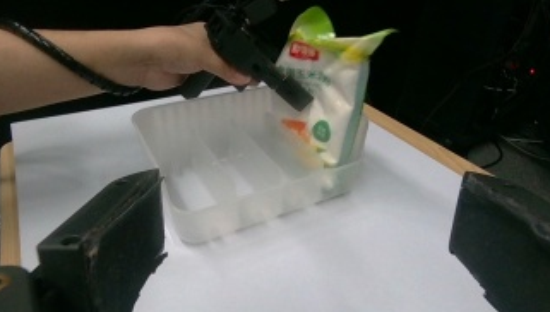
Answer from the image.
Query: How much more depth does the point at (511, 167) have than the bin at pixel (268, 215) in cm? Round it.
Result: The point at (511, 167) is 131 cm farther back.
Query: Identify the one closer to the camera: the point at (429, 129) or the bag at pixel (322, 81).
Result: The bag at pixel (322, 81) is closest.
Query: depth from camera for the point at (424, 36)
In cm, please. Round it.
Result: About 143 cm from the camera.
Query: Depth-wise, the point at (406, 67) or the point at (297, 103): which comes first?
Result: The point at (297, 103) is nearer.
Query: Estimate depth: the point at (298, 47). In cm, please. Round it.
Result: Somewhere near 40 cm.
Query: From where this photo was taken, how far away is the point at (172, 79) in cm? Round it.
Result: Its depth is about 42 cm.
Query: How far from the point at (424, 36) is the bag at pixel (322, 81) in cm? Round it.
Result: 121 cm or so.
